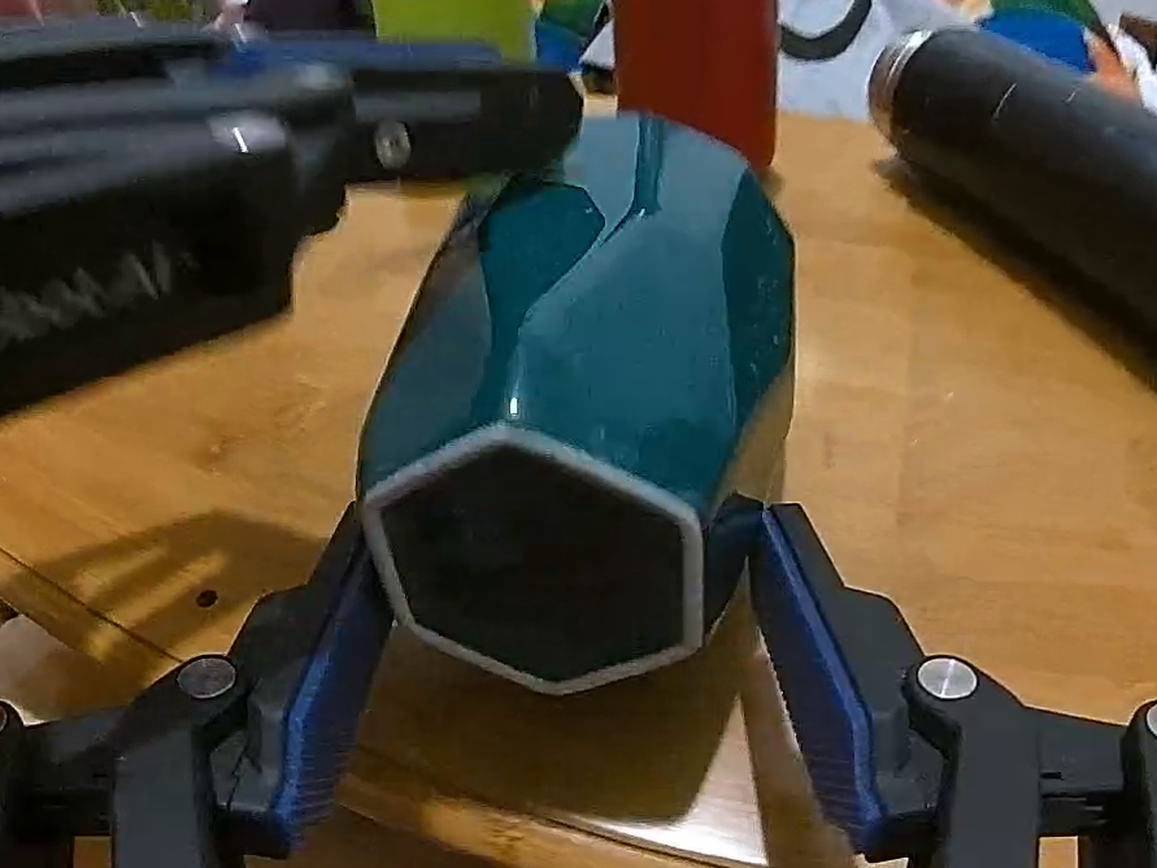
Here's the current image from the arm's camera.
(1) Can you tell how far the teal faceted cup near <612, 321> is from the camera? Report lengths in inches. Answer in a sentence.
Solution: The depth of the teal faceted cup near <612, 321> is 3.8 inches.
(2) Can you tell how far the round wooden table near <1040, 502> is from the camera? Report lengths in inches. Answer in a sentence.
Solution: The depth of the round wooden table near <1040, 502> is 6.2 inches.
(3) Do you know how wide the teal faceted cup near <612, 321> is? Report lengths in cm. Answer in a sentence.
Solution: To fit around the teal faceted cup near <612, 321>, the fingers should spread 4.7 centimeters.
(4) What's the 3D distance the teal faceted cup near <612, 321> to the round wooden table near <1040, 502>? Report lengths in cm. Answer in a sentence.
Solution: The teal faceted cup near <612, 321> and the round wooden table near <1040, 502> are 12.7 centimeters apart.
